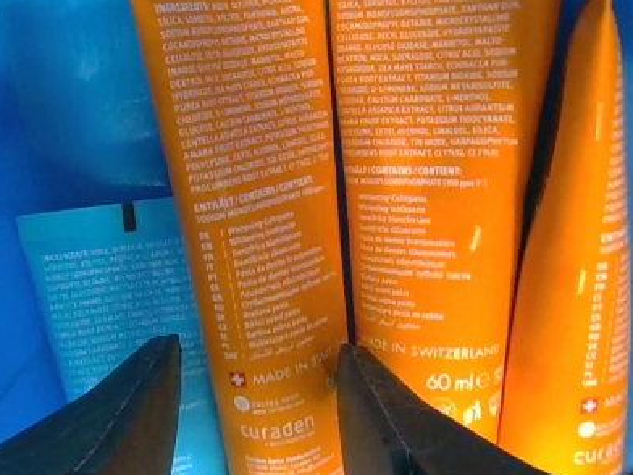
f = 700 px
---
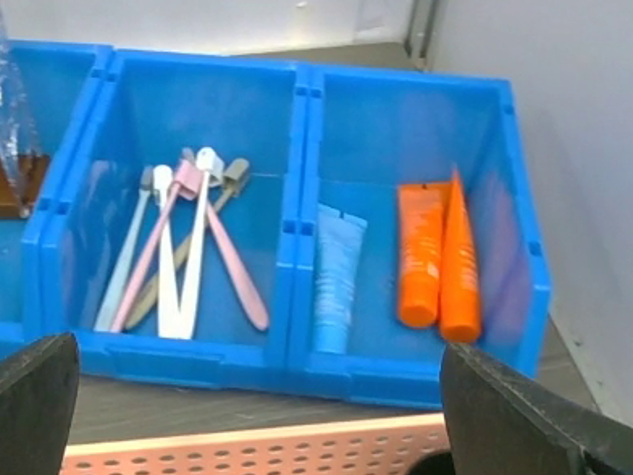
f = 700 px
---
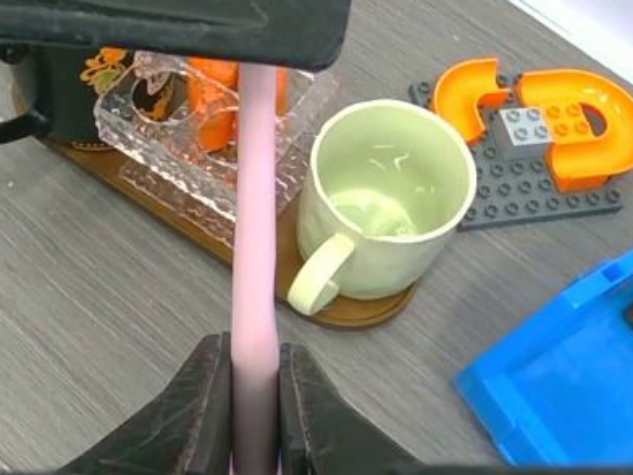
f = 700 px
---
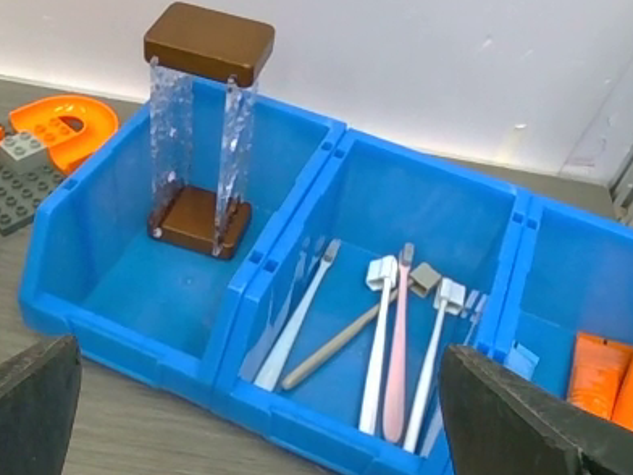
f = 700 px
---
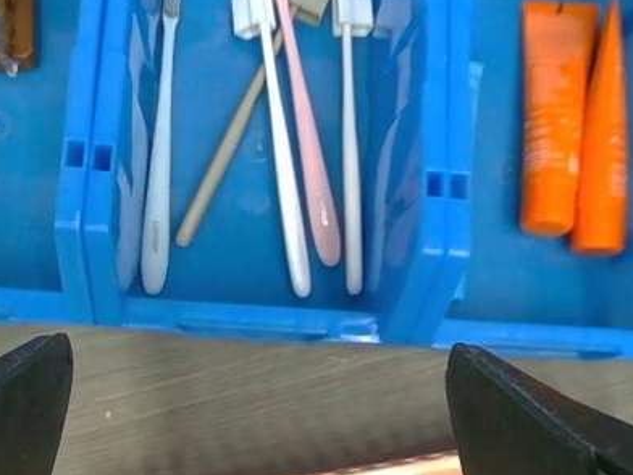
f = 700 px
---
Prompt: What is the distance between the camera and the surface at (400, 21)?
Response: I'd estimate 36.6 centimetres.

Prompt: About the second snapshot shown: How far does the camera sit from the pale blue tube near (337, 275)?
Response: Estimated at 51.1 centimetres.

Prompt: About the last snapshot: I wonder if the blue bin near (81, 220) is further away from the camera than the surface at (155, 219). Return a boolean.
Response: false

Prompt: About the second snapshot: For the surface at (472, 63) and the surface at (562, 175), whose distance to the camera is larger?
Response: The surface at (472, 63) is further away.

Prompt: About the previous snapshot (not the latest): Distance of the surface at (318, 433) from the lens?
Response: About 43.8 centimetres from the camera.

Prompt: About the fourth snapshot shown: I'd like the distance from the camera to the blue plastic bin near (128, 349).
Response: 45.8 centimetres or so.

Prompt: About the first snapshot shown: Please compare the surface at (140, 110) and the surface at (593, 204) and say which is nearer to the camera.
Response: The surface at (593, 204) sits closer.

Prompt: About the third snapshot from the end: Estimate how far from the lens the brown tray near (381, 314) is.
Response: Roughly 42.6 centimetres from the viewpoint.

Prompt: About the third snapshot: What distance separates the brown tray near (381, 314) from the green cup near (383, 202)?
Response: Around 7.3 centimetres.

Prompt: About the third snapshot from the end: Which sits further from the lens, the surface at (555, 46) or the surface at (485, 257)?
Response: Probably the surface at (555, 46).

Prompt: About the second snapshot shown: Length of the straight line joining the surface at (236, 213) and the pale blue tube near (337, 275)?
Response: Straight line: 11.6 centimetres.

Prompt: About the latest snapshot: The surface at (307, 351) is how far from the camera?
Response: It's 39.6 centimetres away.

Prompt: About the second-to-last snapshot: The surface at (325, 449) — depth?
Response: It's about 44.5 centimetres away.

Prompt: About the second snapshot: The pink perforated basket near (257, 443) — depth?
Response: Close to 36.9 centimetres.

